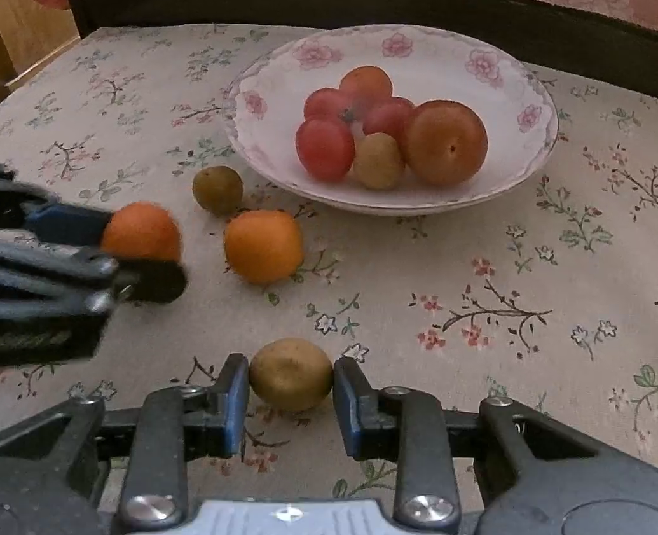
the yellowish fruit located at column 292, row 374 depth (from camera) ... 14 cm
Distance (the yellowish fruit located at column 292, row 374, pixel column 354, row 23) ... 31 cm
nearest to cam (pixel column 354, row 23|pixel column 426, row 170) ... pixel column 426, row 170
